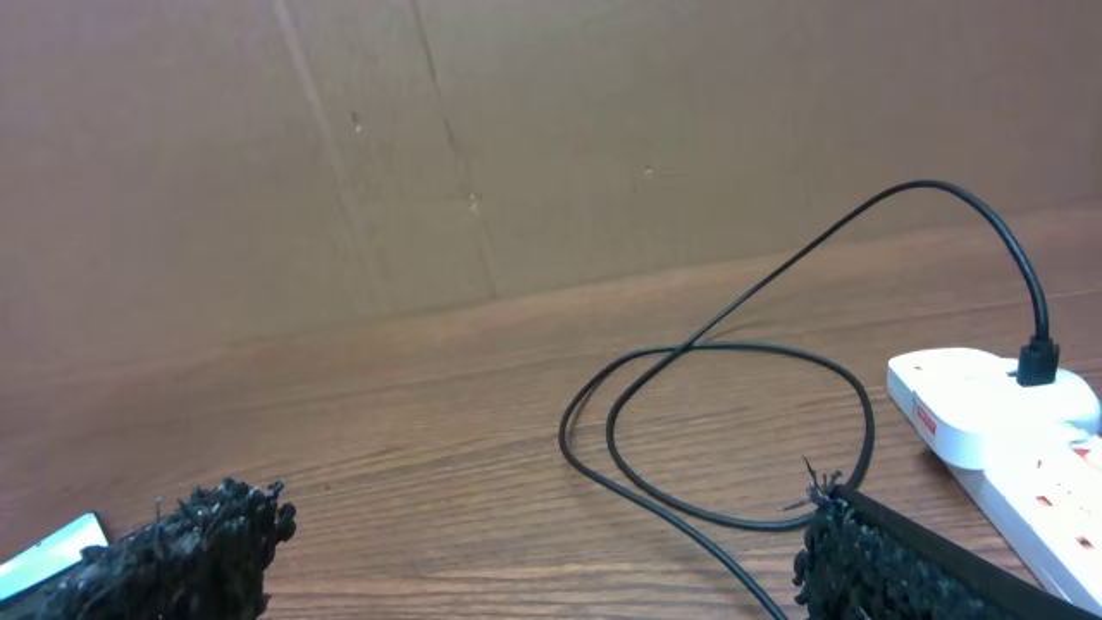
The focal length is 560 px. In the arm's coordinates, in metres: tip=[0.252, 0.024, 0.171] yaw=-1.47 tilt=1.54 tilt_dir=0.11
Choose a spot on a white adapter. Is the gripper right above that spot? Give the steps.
White adapter: at (1011, 433)
Going straight down, the gripper lands: below the picture
Error right in the picture ≈ 0.187 m
Error up in the picture ≈ 0.134 m
Picture right, in the arm's axes = (cos(yaw), sin(yaw)) = (cos(-1.47), sin(-1.47)) = (0.101, -0.995)
Picture up, in the arm's axes = (-sin(yaw), cos(yaw)) = (0.995, 0.101)
Move = error right × picture right + error up × picture up = 0.187 × (0.101, -0.995) + 0.134 × (0.995, 0.101) = (0.152, -0.173) m
New position = tip + move = (0.252, 0.024) + (0.152, -0.173) = (0.404, -0.149) m
Length of the move = √(0.152² + (-0.173)²) = 0.230 m
Lined up (within 0.02 m)? 0.230 ≥ 0.02, so no
